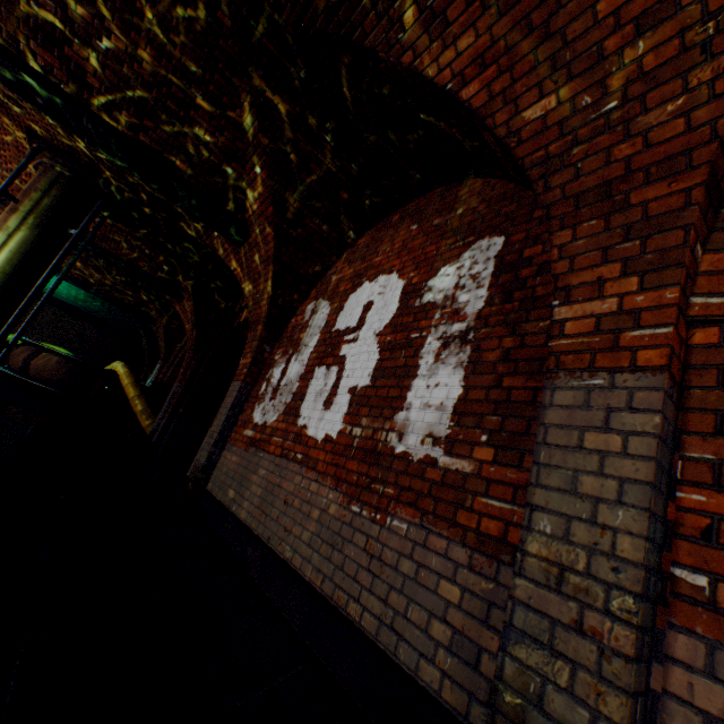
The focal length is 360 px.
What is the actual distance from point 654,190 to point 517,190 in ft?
4.70

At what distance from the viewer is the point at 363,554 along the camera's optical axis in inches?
94.2

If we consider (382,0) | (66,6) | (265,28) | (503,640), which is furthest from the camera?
(66,6)

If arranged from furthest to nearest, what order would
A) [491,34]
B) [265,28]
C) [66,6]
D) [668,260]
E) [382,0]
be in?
[66,6]
[265,28]
[382,0]
[491,34]
[668,260]

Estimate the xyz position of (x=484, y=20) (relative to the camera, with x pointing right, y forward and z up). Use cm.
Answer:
(77, 227, 213)

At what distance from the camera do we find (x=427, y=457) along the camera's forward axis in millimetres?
2379

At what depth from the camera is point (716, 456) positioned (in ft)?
4.18

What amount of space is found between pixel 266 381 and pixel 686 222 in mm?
4728

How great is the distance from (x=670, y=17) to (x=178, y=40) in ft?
13.4

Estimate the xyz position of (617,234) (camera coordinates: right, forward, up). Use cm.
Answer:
(125, 178, 63)

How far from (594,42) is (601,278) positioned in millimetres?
1287

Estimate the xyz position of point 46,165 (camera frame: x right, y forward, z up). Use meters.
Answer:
(-5.43, 6.24, 3.38)

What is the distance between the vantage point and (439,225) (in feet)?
12.0

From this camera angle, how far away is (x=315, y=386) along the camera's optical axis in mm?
4055

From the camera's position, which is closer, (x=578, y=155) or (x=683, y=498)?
(x=683, y=498)

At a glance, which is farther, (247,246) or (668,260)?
(247,246)

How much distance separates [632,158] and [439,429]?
1783mm

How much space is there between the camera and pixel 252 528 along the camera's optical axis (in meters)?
3.61

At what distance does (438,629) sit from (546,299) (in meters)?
1.95

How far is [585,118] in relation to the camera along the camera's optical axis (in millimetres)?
1978

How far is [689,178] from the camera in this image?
1.60 metres

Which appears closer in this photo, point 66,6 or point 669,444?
point 669,444

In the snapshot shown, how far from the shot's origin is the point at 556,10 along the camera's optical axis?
1999 mm
